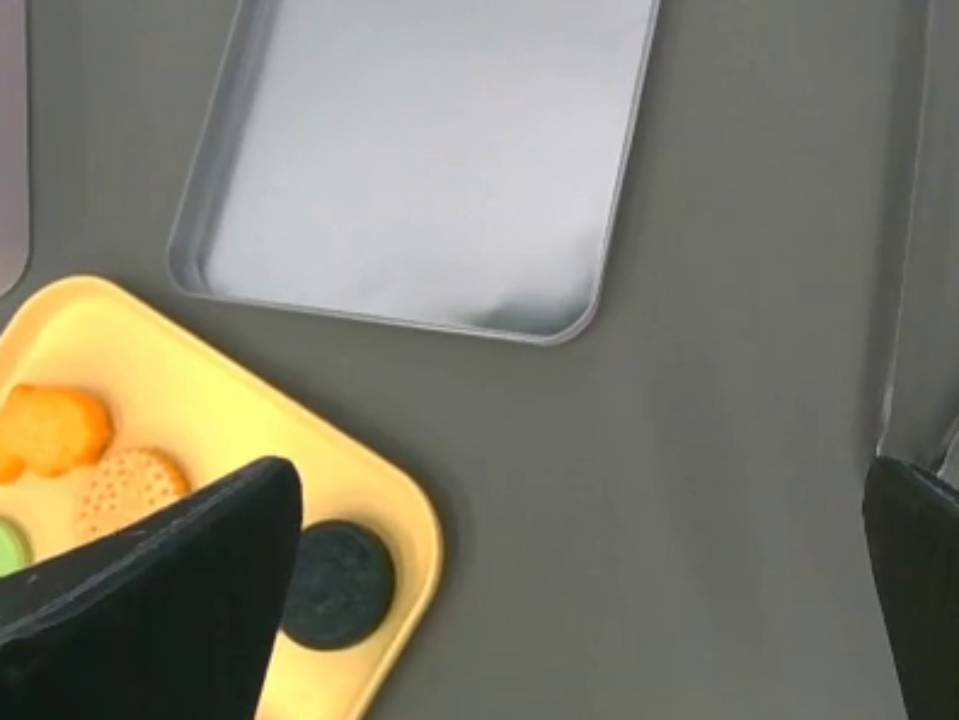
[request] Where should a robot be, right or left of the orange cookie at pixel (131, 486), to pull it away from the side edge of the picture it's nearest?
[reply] right
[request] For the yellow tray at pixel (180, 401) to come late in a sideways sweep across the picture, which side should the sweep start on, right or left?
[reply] right
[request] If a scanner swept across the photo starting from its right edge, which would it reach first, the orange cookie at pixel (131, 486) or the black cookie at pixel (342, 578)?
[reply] the black cookie
